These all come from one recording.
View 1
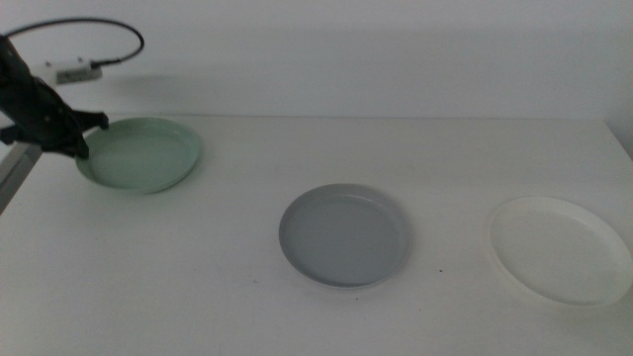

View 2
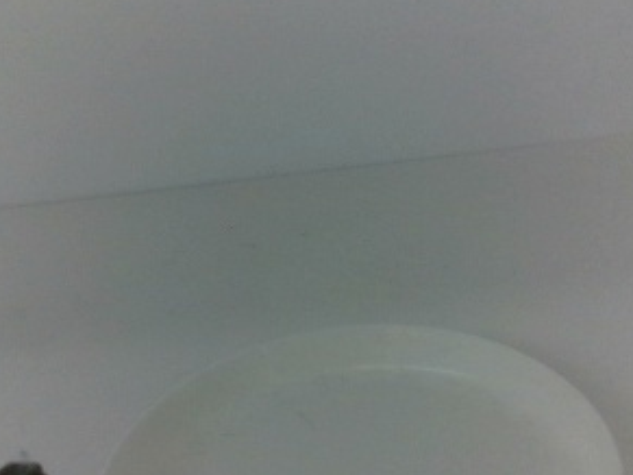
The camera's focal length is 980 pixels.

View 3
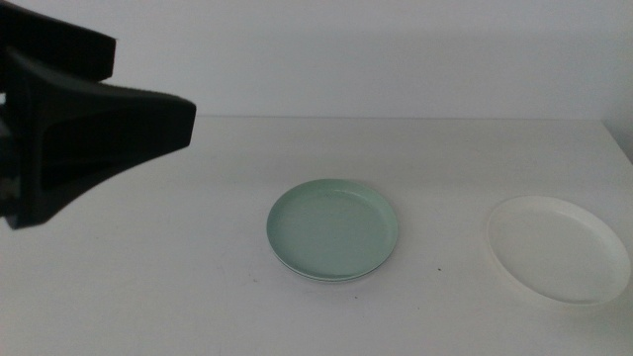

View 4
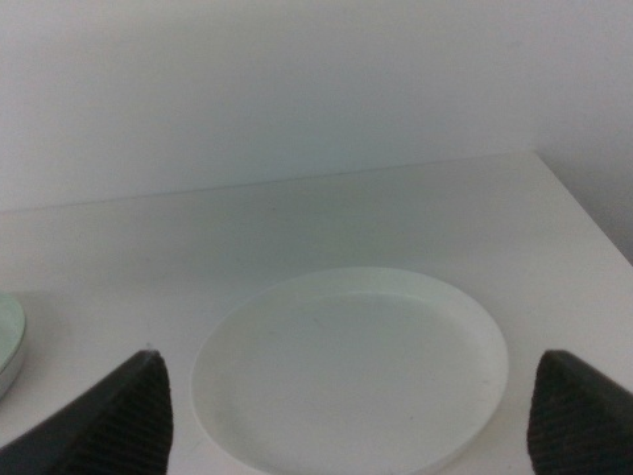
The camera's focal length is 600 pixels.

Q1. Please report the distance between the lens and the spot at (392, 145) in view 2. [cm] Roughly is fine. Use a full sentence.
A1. The distance from the camera to the spot at (392, 145) in view 2 is 64 cm.

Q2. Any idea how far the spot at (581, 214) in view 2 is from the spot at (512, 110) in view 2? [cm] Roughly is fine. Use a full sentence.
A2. The direct distance between the spot at (581, 214) in view 2 and the spot at (512, 110) in view 2 works out to 11 cm.

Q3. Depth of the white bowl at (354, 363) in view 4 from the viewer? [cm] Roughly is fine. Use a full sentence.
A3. The white bowl at (354, 363) in view 4 appears at a camera distance of 37 cm.

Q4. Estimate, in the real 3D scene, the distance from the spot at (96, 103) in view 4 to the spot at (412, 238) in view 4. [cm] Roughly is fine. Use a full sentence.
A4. In the real scene, the spot at (96, 103) in view 4 and the spot at (412, 238) in view 4 are separated by 35 cm, point to point.

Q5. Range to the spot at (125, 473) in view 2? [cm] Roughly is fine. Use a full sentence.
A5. The distance between the camera and the spot at (125, 473) in view 2 comes out to 36 cm.

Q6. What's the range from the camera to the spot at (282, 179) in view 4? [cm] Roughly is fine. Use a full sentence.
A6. The distance between the lens and the spot at (282, 179) in view 4 is 65 cm.

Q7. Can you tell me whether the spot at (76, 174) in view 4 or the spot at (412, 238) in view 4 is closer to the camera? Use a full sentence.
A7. Looking at the spot at (76, 174) in view 4 and the spot at (412, 238) in view 4, what sits nearer the lens is the spot at (412, 238) in view 4.

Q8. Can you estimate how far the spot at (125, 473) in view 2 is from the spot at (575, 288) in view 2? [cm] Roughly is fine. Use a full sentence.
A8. The 3D distance between the spot at (575, 288) in view 2 and the spot at (125, 473) in view 2 comes to 24 cm.

